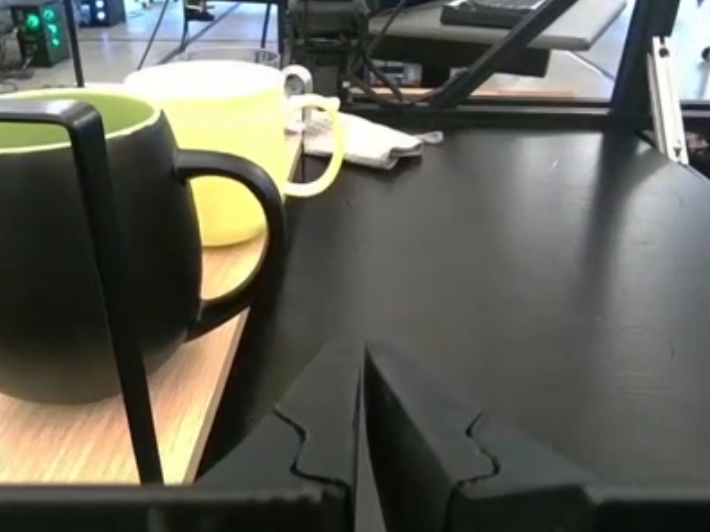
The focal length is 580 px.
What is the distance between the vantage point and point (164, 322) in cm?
22.6

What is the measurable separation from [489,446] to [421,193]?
487 mm

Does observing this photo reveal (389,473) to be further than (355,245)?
No

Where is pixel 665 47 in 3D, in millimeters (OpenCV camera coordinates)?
(357, -252, 696)

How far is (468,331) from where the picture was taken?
0.366 m

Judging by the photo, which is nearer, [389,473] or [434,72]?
[389,473]

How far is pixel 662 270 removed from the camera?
0.440 metres

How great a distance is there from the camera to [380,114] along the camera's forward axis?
733mm

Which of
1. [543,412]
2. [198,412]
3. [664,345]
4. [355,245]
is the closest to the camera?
[198,412]

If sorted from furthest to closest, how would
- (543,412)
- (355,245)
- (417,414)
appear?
(355,245) → (543,412) → (417,414)

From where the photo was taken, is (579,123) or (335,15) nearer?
(335,15)

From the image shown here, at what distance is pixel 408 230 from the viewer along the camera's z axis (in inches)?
18.79

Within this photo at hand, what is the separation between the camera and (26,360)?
0.205m

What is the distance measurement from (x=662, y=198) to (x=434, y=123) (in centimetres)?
27.7

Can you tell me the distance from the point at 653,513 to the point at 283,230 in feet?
0.709

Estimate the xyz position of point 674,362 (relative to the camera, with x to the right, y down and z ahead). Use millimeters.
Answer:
(186, 56, 352)

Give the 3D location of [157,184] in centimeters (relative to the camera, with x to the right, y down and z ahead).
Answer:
(-7.4, -3.0, 21.1)

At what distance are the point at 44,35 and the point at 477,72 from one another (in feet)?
15.288

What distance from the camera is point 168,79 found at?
1.103ft

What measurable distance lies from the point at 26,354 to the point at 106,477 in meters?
0.056

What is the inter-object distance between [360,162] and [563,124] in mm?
302

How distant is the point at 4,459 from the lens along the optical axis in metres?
0.217

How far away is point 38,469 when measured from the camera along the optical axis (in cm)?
21.5
